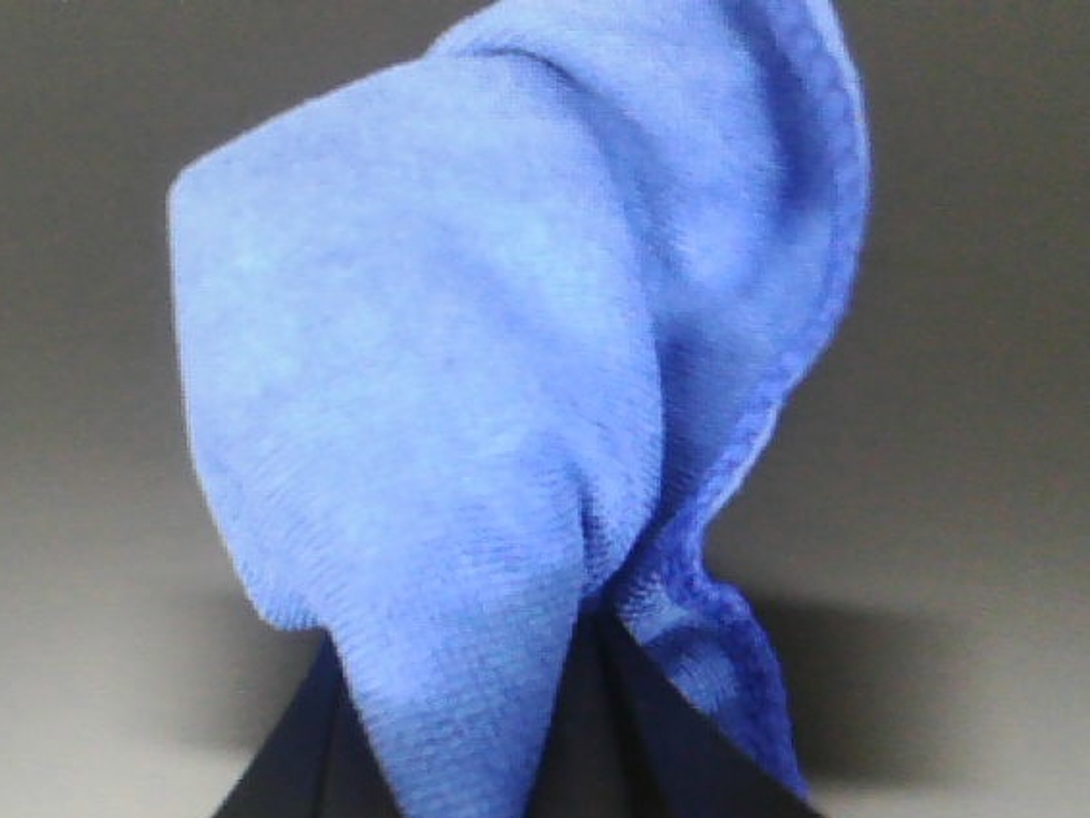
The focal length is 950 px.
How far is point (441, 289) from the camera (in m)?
0.106
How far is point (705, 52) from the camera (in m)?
0.117
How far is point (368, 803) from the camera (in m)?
0.080
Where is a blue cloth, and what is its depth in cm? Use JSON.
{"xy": [509, 293], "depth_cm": 10.8}
